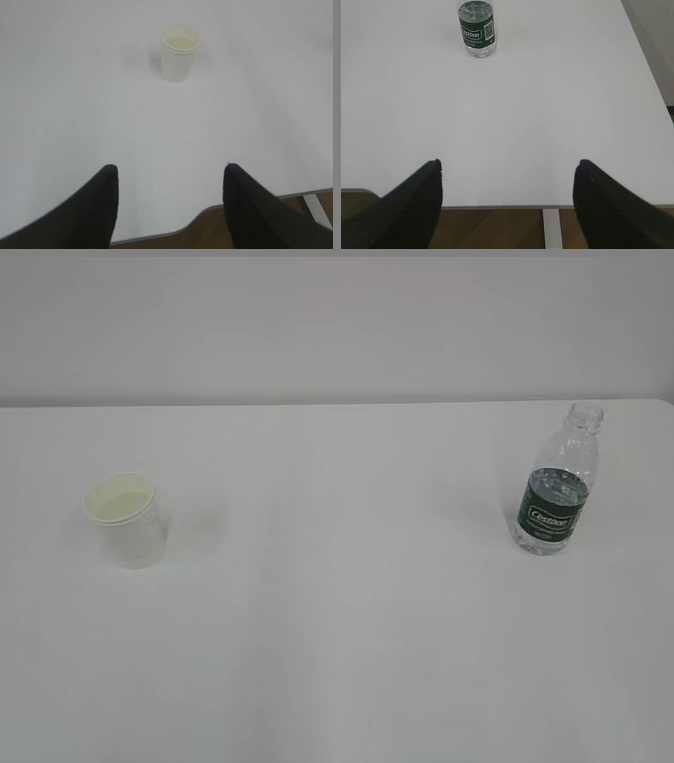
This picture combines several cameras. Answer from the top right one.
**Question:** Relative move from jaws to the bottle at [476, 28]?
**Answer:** 1.6 inches left, 1.2 inches up and 13.2 inches forward.

